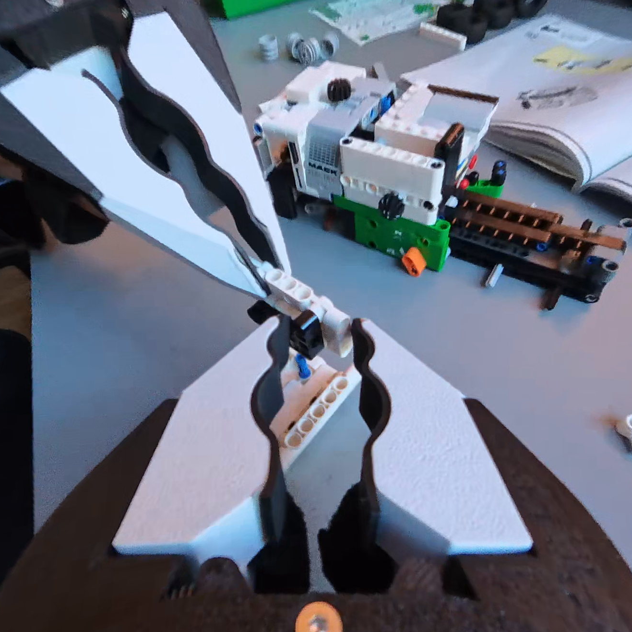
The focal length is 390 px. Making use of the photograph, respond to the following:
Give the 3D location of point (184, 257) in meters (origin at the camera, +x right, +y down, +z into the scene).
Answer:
(-0.049, -0.020, 0.150)

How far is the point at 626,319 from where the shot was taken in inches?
7.72

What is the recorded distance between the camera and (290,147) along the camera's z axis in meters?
0.225

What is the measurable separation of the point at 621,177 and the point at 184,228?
254 millimetres

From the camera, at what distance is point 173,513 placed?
6.5 centimetres

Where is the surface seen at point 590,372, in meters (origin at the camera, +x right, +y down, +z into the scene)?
(0.132, 0.028, 0.181)

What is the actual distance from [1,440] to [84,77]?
0.192 m

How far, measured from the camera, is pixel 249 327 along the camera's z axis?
222 millimetres

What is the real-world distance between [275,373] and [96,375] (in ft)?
0.518

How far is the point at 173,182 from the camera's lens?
14.5 cm

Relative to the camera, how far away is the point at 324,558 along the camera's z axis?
14.6 centimetres

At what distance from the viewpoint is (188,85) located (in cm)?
15.4

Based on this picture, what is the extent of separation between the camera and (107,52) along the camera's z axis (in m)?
0.162

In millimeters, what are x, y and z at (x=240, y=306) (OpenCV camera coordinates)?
(-45, -3, 233)

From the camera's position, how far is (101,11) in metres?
0.148
